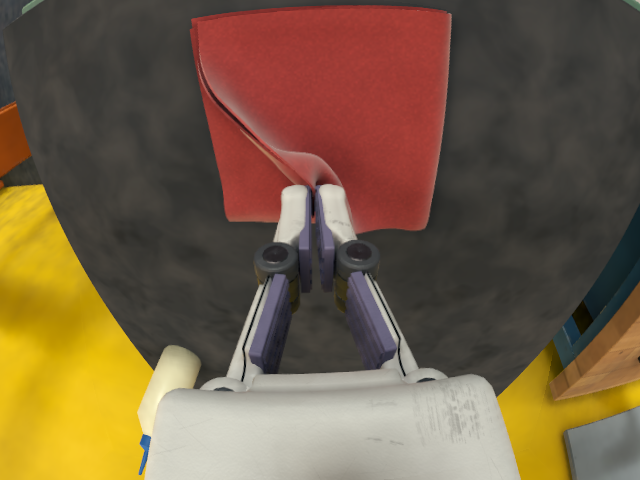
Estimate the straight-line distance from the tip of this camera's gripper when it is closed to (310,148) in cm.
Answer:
7.3

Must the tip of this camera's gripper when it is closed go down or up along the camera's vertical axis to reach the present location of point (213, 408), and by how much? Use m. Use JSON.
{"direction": "down", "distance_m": 0.038}

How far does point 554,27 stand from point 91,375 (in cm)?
90.1

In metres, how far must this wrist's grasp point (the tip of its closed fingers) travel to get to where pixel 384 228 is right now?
0.10

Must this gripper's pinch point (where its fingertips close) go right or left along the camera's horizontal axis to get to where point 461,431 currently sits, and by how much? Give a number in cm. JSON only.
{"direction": "right", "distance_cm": 2.9}

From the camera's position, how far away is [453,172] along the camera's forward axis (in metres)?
0.19

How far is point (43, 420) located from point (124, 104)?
0.73m

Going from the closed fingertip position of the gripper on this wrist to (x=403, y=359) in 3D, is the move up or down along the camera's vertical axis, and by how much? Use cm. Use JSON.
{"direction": "down", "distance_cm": 4.0}

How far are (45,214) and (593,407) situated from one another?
2.11m

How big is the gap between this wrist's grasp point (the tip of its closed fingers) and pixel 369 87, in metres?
0.09

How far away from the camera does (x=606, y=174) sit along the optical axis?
0.554 feet

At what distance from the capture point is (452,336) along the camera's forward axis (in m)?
0.30

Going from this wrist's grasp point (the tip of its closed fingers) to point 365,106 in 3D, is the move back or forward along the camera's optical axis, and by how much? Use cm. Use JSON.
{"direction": "forward", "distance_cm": 3.4}

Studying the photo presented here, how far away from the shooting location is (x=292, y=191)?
13.2 cm

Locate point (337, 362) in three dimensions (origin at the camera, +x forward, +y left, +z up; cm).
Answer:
(35.7, -2.1, -15.0)

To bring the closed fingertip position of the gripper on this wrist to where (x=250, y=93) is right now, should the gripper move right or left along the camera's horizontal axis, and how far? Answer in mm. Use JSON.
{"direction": "left", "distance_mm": 38}

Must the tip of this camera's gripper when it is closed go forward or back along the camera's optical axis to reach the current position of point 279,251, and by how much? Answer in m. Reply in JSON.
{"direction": "back", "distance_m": 0.034}

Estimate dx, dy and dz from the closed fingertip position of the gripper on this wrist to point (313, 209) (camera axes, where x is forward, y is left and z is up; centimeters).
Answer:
(0.9, 0.0, 0.7)

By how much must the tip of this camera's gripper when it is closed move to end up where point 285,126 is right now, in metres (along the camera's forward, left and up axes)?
(0.042, 0.018, 0.062)

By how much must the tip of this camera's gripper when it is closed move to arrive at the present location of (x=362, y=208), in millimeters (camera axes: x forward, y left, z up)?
(75, -32, 15)
